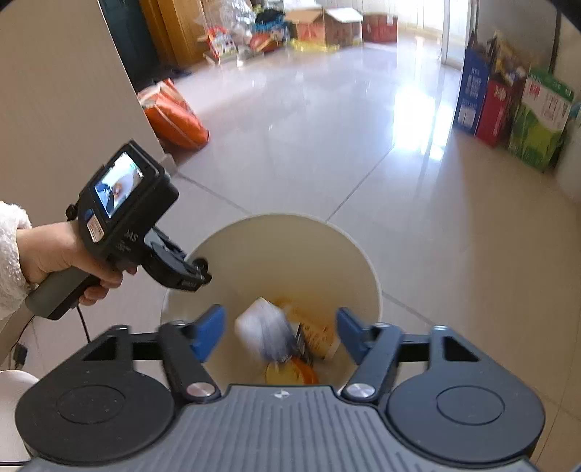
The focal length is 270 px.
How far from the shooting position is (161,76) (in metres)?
1.86

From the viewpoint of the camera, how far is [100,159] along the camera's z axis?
2.153 ft

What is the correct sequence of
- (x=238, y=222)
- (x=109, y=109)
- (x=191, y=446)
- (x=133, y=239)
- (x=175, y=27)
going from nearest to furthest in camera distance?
(x=191, y=446) < (x=133, y=239) < (x=238, y=222) < (x=109, y=109) < (x=175, y=27)

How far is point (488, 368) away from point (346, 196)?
0.68m

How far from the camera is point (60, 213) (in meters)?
0.61

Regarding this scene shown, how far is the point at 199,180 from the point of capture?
84.6cm

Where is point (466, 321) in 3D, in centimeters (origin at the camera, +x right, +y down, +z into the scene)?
(39.3, 16.0, 45.2)

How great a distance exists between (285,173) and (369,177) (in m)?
0.25

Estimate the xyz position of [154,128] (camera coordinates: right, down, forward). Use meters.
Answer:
(-0.435, -0.403, 0.800)

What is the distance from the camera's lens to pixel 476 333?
1.419 ft

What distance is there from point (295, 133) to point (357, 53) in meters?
1.26

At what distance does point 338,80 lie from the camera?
1199mm

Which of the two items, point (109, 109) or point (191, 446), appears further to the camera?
point (109, 109)

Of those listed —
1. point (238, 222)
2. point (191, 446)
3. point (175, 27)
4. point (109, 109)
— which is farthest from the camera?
point (175, 27)

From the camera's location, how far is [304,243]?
1.186 feet

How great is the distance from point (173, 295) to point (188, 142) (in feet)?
2.57

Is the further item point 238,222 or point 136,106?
point 136,106

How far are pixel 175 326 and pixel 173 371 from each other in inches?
1.19

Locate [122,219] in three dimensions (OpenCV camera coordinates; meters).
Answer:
(-0.112, -0.019, 0.168)

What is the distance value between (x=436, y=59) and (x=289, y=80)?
1250 millimetres

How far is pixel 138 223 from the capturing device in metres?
0.18

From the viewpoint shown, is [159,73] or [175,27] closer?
[175,27]

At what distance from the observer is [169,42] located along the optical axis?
5.968 feet
